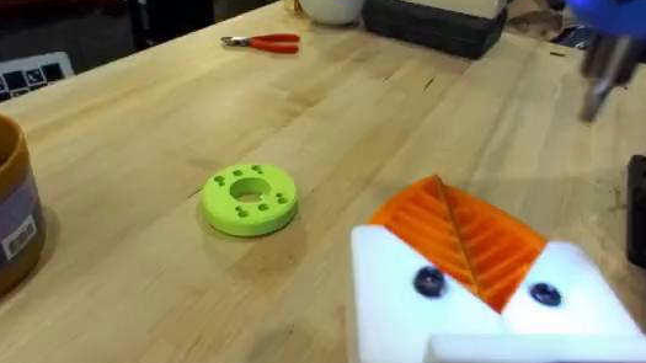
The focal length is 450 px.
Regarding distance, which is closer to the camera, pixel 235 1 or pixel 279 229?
pixel 279 229

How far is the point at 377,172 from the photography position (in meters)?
0.49

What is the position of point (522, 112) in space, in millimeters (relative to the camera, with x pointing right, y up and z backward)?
(281, 97, -626)

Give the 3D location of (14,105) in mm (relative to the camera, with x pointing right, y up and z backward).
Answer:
(-382, 95, -559)

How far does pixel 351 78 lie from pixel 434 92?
0.13 meters

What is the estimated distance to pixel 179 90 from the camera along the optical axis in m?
0.62

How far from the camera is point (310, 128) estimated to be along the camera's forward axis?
0.56 metres

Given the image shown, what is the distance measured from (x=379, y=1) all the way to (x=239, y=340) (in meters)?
0.69

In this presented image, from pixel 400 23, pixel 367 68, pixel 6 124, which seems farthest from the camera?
pixel 400 23

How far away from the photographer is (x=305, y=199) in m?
0.45

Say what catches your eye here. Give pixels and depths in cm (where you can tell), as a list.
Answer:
- green ring (251,198)
- black-and-cream box (444,4): 78.5 cm

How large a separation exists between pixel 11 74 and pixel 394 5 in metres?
1.21

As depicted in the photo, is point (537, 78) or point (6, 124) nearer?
point (6, 124)

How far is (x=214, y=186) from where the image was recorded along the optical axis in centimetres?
42.2

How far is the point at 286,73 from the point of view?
0.69m

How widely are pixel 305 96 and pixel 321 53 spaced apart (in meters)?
0.17

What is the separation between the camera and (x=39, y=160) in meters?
0.47

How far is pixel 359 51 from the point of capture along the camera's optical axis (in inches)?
30.75
